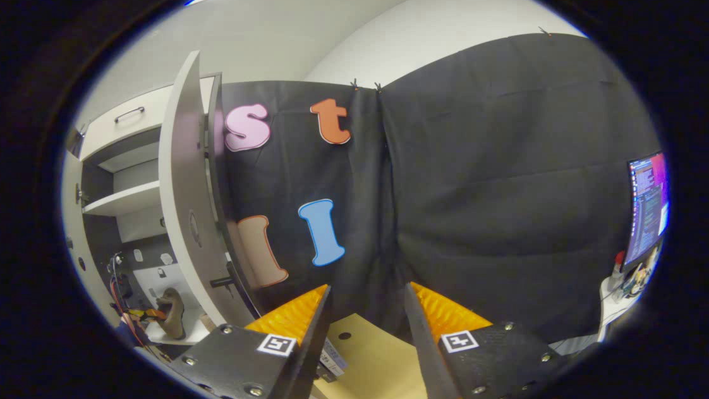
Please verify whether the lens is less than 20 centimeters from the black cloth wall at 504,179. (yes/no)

No

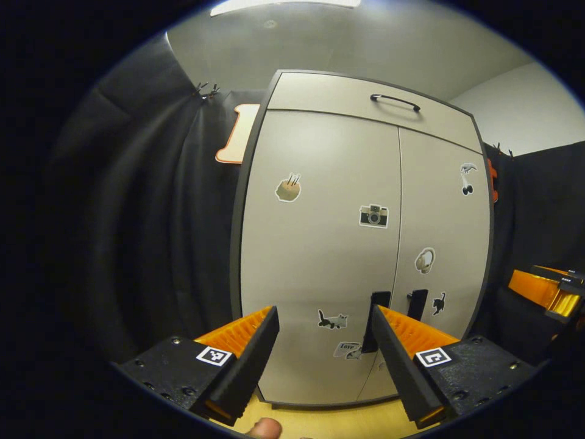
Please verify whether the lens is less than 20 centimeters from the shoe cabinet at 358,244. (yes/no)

No

